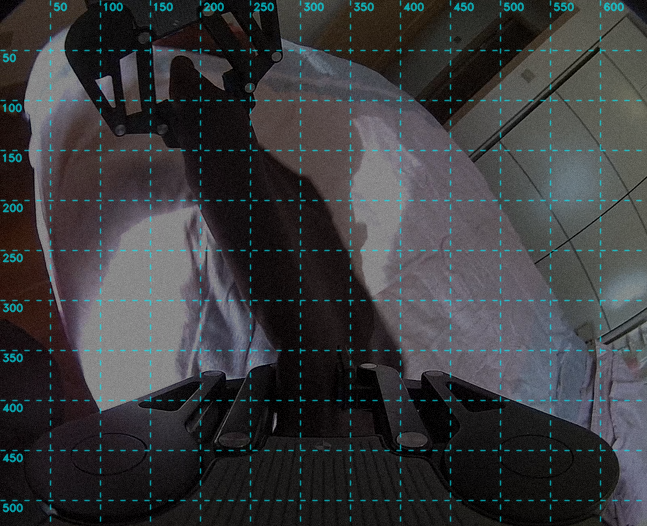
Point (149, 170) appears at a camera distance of 268 millimeters.
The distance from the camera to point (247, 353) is 233 millimeters.
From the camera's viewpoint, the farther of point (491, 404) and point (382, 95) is point (382, 95).
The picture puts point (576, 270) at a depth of 1541 millimeters.
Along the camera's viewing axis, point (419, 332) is 396 millimeters out.
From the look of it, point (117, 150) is 252 millimeters from the camera.
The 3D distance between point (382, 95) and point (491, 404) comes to 1034 millimeters.
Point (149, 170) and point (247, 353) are 223 millimeters apart.
